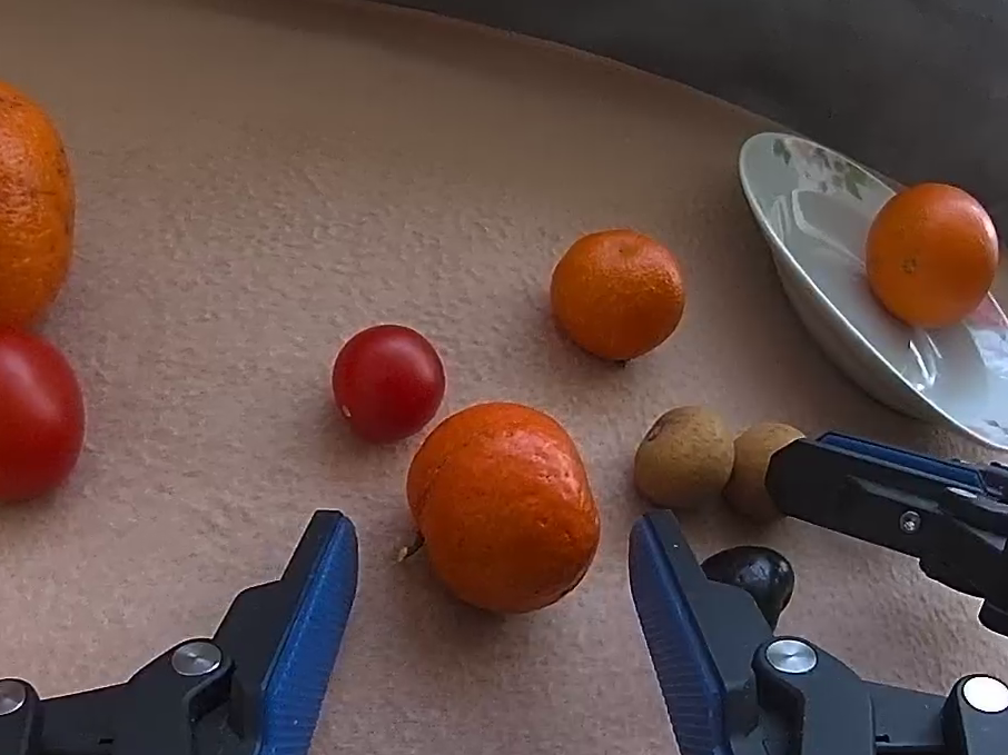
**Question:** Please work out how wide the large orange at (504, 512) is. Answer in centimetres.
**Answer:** 3.2 centimetres

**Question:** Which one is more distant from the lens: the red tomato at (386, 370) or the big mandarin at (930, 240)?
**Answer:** the big mandarin

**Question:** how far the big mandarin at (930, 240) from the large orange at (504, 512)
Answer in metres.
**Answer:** 0.231 metres

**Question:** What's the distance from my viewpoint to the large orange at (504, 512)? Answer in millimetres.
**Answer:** 114 millimetres

